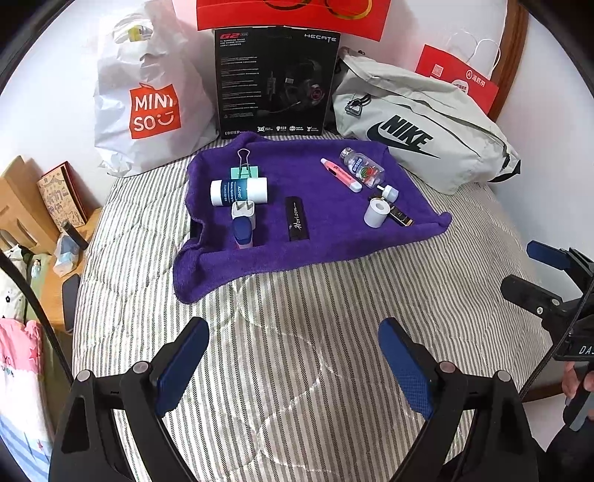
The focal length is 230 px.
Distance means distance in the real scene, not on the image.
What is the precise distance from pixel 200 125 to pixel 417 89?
0.412 m

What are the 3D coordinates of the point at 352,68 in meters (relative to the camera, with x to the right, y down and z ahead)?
(0.104, -0.333, 0.286)

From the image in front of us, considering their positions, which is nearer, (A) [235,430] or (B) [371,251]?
(A) [235,430]

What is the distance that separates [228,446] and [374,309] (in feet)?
0.724

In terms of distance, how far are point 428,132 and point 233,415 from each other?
1.648ft

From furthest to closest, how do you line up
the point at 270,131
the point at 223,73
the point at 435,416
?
the point at 270,131
the point at 223,73
the point at 435,416

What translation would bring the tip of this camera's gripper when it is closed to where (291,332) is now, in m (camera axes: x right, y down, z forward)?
(-0.002, 0.043, 0.099)

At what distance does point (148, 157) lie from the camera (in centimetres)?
31.3

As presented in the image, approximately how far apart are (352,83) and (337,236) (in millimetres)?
315

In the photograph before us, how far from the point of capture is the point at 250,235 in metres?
0.242

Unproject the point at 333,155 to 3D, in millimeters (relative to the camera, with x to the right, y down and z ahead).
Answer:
(71, -182, 373)

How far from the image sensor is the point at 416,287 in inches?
10.45

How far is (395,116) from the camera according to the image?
1.083 ft

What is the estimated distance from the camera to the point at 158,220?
29.1 cm

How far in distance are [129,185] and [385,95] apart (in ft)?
1.691

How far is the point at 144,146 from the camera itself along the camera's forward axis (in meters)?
0.286

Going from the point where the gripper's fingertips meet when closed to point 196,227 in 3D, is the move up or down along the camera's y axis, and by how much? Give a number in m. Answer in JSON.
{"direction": "up", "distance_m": 0.069}

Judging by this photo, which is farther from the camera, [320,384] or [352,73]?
[352,73]

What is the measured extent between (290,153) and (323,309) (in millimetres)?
263

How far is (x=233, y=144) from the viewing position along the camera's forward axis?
331 millimetres

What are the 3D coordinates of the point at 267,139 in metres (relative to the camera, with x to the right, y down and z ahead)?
(-0.046, -0.203, 0.354)

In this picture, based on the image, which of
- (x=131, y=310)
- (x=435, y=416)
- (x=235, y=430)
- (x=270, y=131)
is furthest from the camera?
(x=270, y=131)

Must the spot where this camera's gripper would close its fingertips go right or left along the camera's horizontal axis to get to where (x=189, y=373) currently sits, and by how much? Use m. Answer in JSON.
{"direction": "left", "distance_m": 0.045}

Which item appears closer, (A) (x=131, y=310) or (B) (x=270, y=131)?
(A) (x=131, y=310)

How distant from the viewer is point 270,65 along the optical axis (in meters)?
0.283

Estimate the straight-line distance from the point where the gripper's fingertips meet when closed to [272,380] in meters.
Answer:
0.113

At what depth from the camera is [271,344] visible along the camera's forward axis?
221 millimetres
